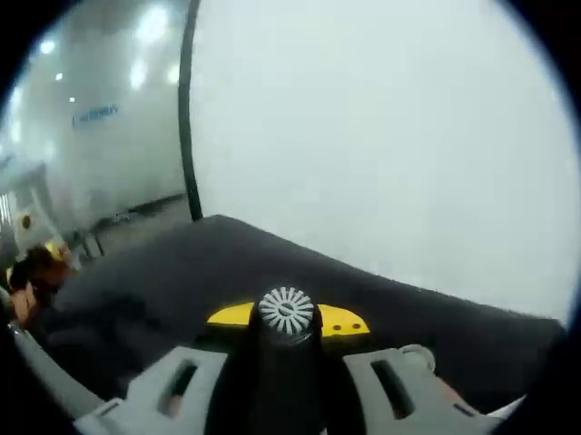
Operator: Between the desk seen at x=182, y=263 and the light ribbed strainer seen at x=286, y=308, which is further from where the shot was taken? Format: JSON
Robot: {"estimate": "desk"}
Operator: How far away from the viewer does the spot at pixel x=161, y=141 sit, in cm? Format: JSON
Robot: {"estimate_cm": 69.4}
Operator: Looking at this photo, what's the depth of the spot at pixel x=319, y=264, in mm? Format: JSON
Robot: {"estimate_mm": 381}
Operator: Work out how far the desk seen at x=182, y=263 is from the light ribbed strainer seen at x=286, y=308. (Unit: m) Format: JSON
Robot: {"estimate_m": 0.385}
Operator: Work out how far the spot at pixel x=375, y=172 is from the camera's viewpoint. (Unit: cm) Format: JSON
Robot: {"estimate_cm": 30.1}
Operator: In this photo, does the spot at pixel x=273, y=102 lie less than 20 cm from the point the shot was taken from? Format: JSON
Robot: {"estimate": false}
